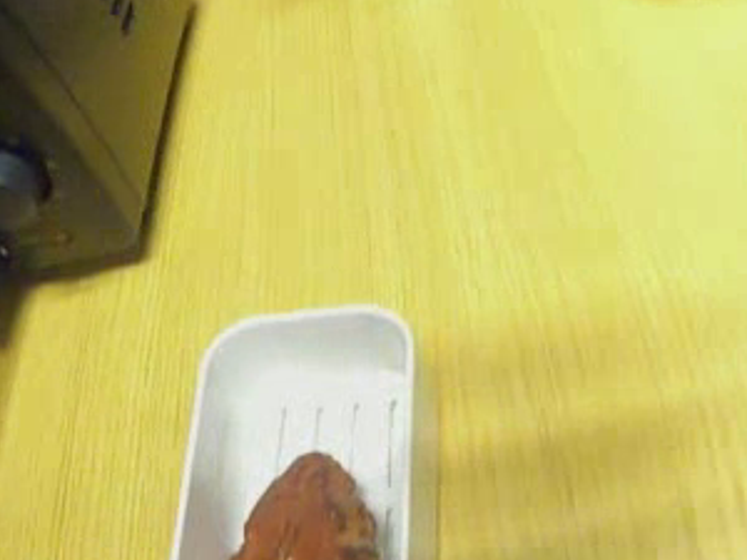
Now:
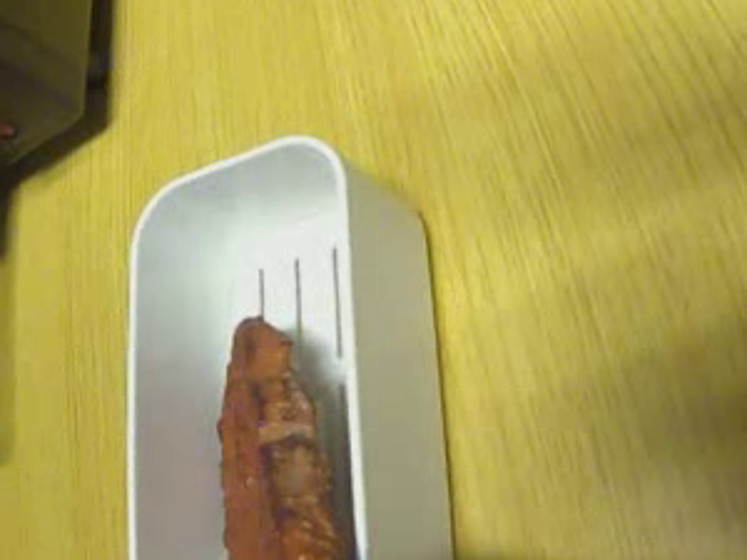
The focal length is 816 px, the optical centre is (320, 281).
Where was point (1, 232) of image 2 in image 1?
[9, 325]
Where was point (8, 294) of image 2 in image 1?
[5, 383]
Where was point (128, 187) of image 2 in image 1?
[163, 318]
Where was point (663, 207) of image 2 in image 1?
[636, 425]
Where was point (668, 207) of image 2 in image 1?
[640, 425]
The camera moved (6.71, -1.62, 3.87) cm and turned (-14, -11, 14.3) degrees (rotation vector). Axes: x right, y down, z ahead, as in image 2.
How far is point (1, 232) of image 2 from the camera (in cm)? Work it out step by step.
Same point in image 1: (9, 325)
Lens distortion: too large to triangulate
Estimated depth ≈ 36.9 cm
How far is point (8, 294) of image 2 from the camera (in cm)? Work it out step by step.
Same point in image 1: (5, 383)
Lens distortion: too large to triangulate
Estimated depth ≈ 34.8 cm
